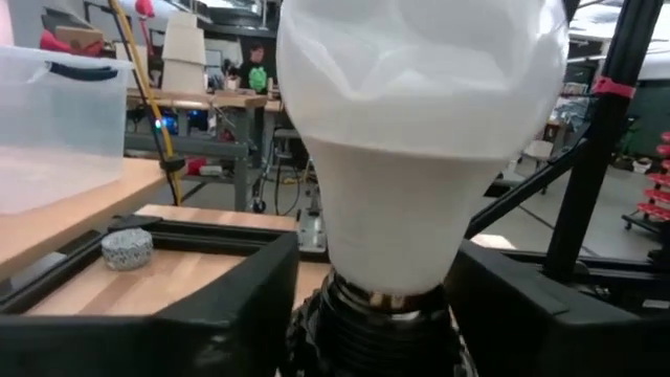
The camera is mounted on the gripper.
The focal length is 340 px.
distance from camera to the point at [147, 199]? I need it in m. About 0.702 meters
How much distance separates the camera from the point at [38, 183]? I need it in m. About 0.539 meters
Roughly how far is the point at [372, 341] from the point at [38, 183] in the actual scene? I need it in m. About 0.675 meters
